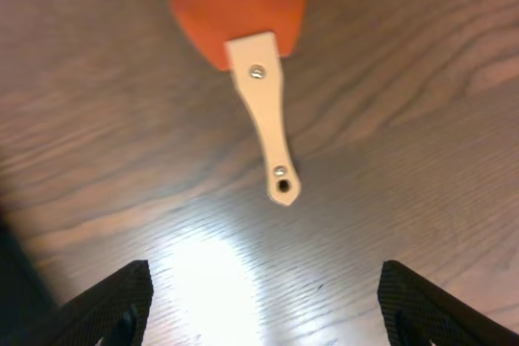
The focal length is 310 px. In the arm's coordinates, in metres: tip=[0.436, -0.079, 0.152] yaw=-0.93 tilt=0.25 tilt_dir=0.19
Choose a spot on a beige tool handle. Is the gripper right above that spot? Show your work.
Beige tool handle: at (252, 49)
Spot straight below the gripper: (241, 175)
Offset right in the image ≈ 0.008 m
Offset up in the image ≈ 0.094 m
Image right, in the arm's axes = (cos(yaw), sin(yaw)) = (cos(-0.93), sin(-0.93)) = (0.598, -0.802)
Image up, in the arm's axes = (-sin(yaw), cos(yaw)) = (0.802, 0.598)
Move = offset right × image right + offset up × image up = 0.008 × (0.598, -0.802) + 0.094 × (0.802, 0.598) = (0.080, 0.050) m
Goal = tip + move = (0.436, -0.079) + (0.080, 0.050) = (0.516, -0.029) m
Distance to move = √(0.080² + 0.050²) = 0.094 m
Lined up (within 0.02 m)? 0.094 ≥ 0.02, so no
